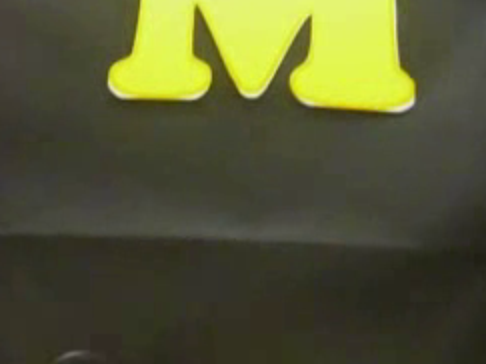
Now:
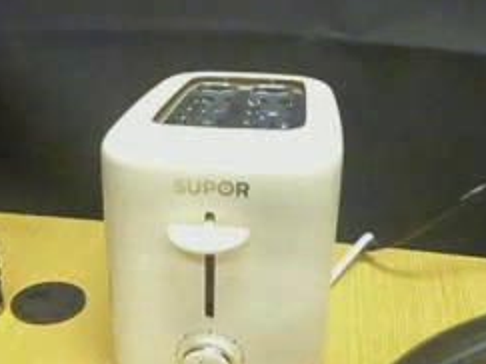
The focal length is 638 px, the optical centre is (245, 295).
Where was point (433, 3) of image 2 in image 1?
[72, 190]
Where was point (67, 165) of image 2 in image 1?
out of view
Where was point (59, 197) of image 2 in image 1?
out of view
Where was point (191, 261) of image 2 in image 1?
out of view
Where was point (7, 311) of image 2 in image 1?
out of view
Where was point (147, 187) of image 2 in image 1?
out of view
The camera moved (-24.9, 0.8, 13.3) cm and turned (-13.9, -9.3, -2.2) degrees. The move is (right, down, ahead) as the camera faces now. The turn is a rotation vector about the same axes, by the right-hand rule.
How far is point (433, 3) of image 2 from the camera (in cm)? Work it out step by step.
Same point in image 1: (72, 190)
Lens distortion: too large to triangulate
Estimated depth ≈ 52.0 cm
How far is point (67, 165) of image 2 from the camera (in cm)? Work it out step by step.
Same point in image 1: out of view, so can't triangulate
Estimated depth ≈ 58.6 cm
